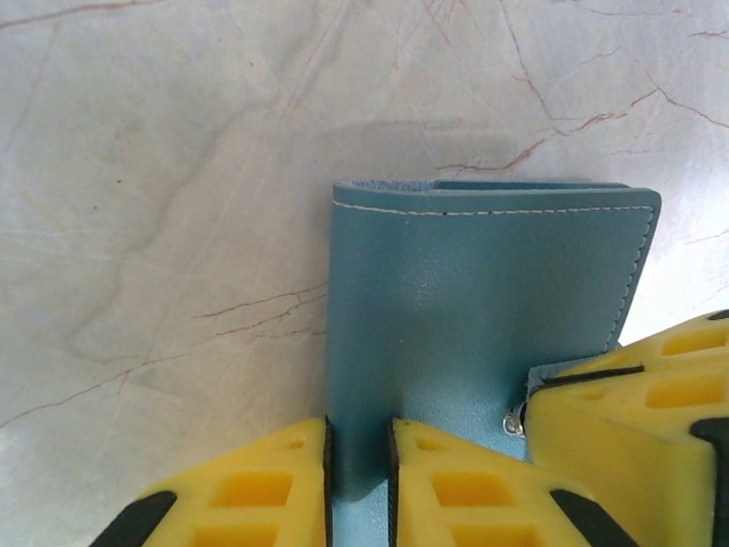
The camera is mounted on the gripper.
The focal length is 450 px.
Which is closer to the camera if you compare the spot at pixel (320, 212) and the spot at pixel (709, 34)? The spot at pixel (320, 212) sits closer.
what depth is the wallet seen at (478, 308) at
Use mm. Close to 84 mm.
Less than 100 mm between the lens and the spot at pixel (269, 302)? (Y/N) Y
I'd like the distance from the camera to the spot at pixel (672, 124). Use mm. That's 119 mm.
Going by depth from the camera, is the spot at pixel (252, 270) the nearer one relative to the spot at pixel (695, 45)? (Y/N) Y
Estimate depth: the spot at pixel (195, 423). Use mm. Depth: 85 mm.
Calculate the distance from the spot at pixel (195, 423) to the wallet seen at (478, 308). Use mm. Around 58 mm.
